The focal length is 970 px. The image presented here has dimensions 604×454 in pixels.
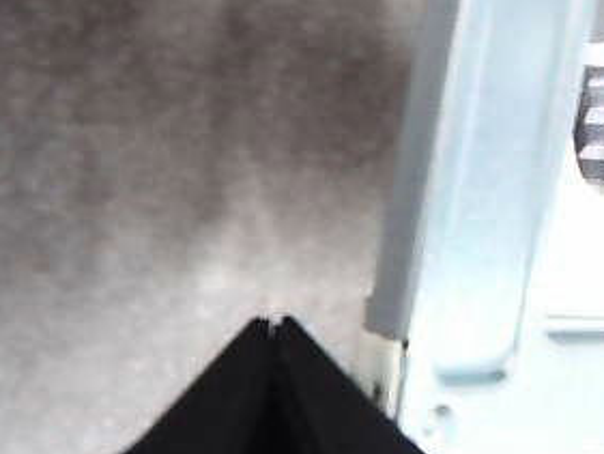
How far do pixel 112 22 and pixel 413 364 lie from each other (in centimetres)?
6.3

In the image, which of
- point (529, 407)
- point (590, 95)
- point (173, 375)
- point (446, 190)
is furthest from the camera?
point (590, 95)

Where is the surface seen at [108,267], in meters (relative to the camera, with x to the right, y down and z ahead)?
(-0.028, 0.006, 0.144)

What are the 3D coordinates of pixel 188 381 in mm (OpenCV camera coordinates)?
(-18, 25, 160)

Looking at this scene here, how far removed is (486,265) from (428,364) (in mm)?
14

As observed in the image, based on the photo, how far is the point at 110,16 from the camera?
5.30 inches

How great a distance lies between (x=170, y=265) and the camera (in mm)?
152

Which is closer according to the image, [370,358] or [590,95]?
[370,358]

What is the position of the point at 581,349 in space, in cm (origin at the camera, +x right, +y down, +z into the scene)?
(4.0, 1.7, 14.3)

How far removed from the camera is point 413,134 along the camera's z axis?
111mm

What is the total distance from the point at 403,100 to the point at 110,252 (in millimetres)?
68

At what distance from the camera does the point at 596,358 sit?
14.7 cm

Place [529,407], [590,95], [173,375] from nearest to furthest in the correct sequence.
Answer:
[529,407] < [173,375] < [590,95]

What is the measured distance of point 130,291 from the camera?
0.147 m

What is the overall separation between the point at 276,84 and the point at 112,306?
0.148 feet

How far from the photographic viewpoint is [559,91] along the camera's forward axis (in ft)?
0.404

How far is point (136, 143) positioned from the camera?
5.61 inches

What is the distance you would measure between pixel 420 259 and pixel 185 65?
0.179ft

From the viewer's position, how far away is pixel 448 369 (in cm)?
11.8

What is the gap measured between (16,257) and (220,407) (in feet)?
0.144

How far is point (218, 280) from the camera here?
16.0 centimetres

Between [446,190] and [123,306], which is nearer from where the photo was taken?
[446,190]
